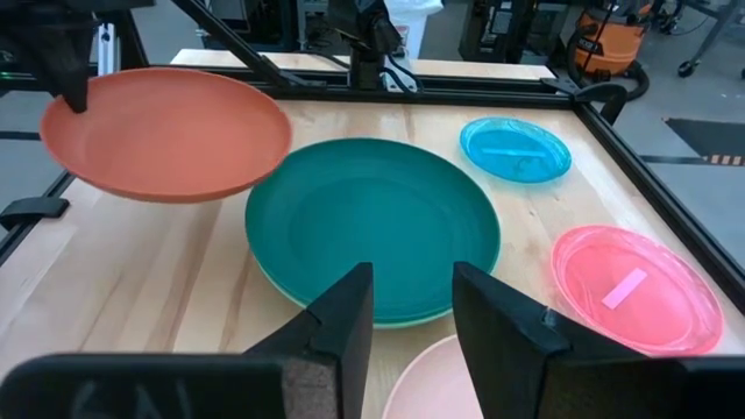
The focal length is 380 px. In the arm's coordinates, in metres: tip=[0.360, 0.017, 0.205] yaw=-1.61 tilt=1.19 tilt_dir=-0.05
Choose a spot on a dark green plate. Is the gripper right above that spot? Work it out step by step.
Dark green plate: pixel (373, 227)
Going straight down, the gripper lands: below the image
Gap right in the image ~ -0.004 m
Gap up in the image ~ 0.211 m
Image right, in the arm's axes = (cos(yaw), sin(yaw)) = (cos(-1.61), sin(-1.61)) = (-0.039, -0.999)
Image up, in the arm's axes = (-sin(yaw), cos(yaw)) = (0.999, -0.039)
Move = gap right * image right + gap up * image up = -0.004 * (-0.039, -0.999) + 0.211 * (0.999, -0.039) = (0.211, -0.004) m
Goal = tip + move = (0.360, 0.017) + (0.211, -0.004) = (0.571, 0.013) m
Distance to move = sqrt(0.211**2 + (-0.004)**2) = 0.211 m
Lined up (within 0.02 m)? 0.211 >= 0.02, so no
